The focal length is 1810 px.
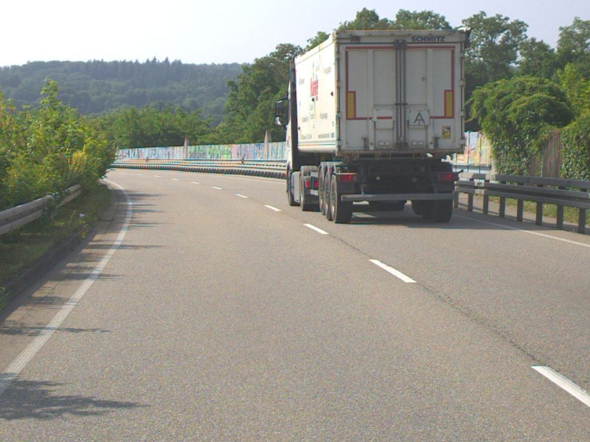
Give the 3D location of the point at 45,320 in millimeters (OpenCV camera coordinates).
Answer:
(-2238, 887, 16196)

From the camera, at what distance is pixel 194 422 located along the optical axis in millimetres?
10205

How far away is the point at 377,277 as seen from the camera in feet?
68.8

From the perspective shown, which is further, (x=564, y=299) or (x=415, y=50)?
(x=415, y=50)

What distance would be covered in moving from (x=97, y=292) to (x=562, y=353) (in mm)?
6906

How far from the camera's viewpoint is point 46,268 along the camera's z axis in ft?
68.3

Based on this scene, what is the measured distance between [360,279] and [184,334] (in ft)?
19.9

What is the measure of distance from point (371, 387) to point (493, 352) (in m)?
2.20

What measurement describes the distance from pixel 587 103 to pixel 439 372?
41.0 m

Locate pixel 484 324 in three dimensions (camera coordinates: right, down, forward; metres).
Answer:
(1.61, 0.88, 15.46)

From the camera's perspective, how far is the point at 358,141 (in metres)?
34.5

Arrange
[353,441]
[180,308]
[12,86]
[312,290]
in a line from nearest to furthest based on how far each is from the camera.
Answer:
[353,441], [180,308], [312,290], [12,86]

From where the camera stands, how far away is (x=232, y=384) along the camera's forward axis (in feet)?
38.9

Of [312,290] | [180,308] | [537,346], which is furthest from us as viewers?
[312,290]

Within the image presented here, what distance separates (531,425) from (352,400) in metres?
1.36

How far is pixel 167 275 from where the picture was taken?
2150 centimetres

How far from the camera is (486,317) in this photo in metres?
16.1

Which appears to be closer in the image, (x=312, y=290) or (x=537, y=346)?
(x=537, y=346)

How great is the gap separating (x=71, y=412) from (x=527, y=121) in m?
43.3

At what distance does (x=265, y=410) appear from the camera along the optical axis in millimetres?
10625

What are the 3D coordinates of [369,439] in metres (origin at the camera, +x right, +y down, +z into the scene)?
(0.40, 1.15, 9.68)

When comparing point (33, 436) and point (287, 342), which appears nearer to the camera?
point (33, 436)

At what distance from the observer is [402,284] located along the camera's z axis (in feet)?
65.6
